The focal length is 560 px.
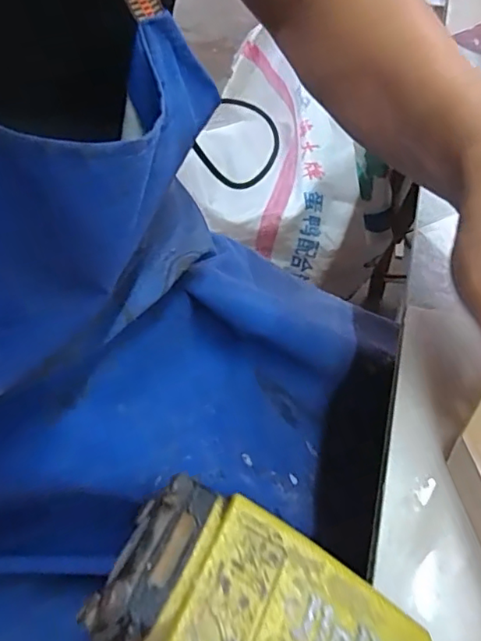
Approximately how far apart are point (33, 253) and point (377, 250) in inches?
32.10

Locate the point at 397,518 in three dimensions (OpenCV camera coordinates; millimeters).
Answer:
(72, 89, 248)

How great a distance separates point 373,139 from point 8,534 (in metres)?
0.309

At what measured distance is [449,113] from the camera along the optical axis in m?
0.278

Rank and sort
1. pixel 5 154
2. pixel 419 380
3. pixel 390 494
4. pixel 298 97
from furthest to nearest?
pixel 298 97
pixel 419 380
pixel 390 494
pixel 5 154

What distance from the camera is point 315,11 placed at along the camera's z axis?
35.1 cm

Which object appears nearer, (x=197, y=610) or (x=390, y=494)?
(x=197, y=610)

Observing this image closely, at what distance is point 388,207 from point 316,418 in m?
0.644

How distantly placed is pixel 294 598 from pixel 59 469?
0.170 metres

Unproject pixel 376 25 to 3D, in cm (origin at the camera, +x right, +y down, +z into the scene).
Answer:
(8.5, -18.1, 32.8)

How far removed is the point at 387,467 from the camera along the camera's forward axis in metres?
0.264

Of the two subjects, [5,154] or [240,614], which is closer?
[240,614]

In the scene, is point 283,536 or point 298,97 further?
point 298,97

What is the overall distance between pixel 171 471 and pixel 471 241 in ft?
0.661

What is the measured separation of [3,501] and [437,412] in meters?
0.238

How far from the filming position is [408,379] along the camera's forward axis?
29.6 centimetres

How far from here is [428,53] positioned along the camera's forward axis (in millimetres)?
304

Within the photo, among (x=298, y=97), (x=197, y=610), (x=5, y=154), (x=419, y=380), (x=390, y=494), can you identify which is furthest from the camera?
(x=298, y=97)

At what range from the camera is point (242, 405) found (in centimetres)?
41.1

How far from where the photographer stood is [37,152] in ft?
0.639

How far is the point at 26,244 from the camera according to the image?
0.232m

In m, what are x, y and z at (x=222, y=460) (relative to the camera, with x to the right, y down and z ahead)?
(-0.007, 0.085, 0.353)

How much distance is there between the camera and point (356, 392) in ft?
1.472
